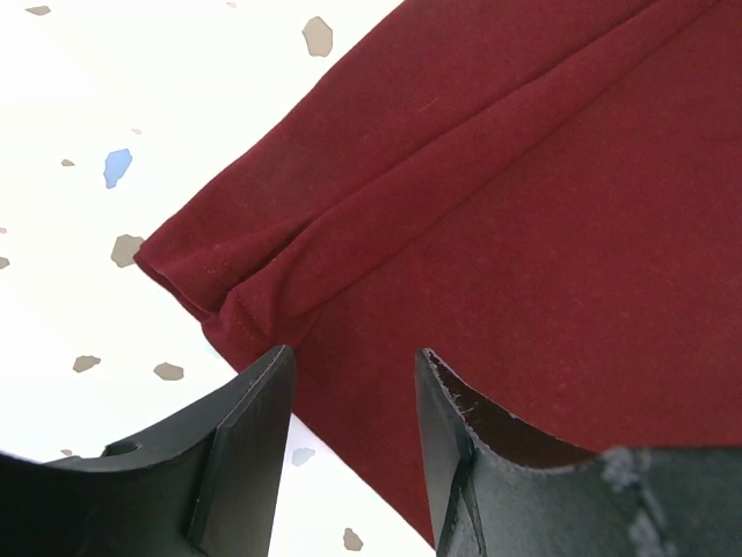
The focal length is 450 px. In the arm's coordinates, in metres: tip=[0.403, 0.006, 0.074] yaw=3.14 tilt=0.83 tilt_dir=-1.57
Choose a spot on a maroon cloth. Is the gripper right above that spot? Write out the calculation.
Maroon cloth: at (503, 188)
Spot straight below the gripper: (358, 333)
Error right in the image: about 0.067 m
Error up in the image: about 0.068 m
Image right, in the arm's axes = (cos(yaw), sin(yaw)) = (cos(3.14), sin(3.14)) = (-1.000, 0.002)
Image up, in the arm's axes = (-sin(yaw), cos(yaw)) = (-0.002, -1.000)
Move = error right * image right + error up * image up = 0.067 * (-1.000, 0.002) + 0.068 * (-0.002, -1.000) = (-0.067, -0.068) m
Goal = tip + move = (0.403, 0.006) + (-0.067, -0.068) = (0.336, -0.062) m
Distance to move = sqrt((-0.067)^2 + (-0.068)^2) = 0.095 m
Lined up (within 0.02 m)? 0.095 >= 0.02, so no
